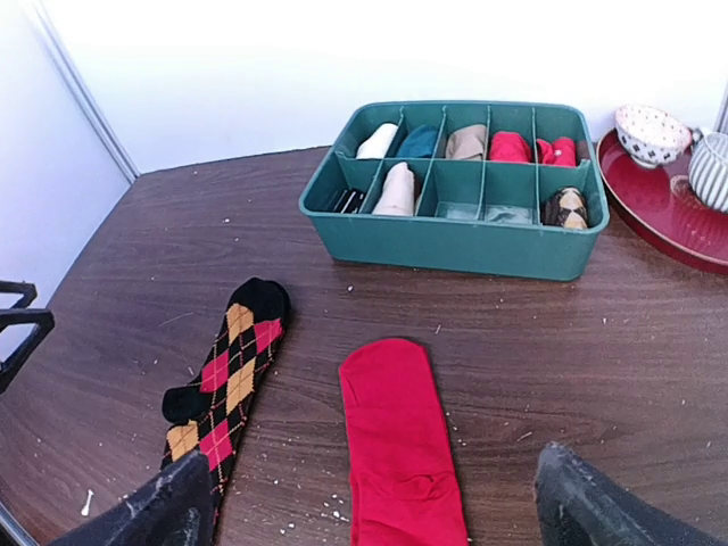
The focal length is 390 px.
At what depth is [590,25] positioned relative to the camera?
1.290 ft

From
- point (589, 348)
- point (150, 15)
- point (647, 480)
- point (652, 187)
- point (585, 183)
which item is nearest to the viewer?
point (647, 480)

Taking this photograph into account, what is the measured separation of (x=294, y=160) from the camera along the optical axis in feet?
2.04

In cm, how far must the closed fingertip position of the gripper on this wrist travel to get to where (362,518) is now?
21.3

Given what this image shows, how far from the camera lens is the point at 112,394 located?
0.39 m

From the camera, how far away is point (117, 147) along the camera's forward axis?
2.420 ft

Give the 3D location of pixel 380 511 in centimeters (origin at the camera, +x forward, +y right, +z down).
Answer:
(25.8, 0.9, 18.5)

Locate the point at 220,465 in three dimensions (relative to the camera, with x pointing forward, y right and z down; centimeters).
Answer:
(30.4, -13.6, 17.8)

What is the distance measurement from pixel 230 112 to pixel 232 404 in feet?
1.70

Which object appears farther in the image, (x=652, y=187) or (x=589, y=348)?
(x=652, y=187)

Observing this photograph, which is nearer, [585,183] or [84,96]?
[585,183]

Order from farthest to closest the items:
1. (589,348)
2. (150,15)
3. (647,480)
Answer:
(150,15), (589,348), (647,480)

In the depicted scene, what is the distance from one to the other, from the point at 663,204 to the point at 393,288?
369mm

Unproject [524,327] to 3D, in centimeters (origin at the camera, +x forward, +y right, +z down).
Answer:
(34.1, 14.6, 5.3)

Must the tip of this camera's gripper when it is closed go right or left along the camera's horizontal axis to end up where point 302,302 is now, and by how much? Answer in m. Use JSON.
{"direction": "left", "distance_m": 0.075}

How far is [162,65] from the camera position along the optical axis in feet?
1.86

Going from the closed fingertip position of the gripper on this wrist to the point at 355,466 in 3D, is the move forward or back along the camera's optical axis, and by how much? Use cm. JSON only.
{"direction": "forward", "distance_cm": 18.7}

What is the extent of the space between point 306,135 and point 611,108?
1.667 feet

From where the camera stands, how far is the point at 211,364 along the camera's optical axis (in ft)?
1.23

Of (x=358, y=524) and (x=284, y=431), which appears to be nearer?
(x=358, y=524)

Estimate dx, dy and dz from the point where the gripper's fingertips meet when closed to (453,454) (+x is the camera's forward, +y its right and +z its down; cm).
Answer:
(19.0, 6.6, 9.3)

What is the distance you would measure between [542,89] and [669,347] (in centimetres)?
39.7

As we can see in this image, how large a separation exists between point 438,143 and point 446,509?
39.2 cm

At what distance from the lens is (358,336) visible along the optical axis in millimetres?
375

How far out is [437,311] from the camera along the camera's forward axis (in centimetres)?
37.4

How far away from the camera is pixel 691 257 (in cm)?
31.8

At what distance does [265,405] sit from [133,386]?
0.19m
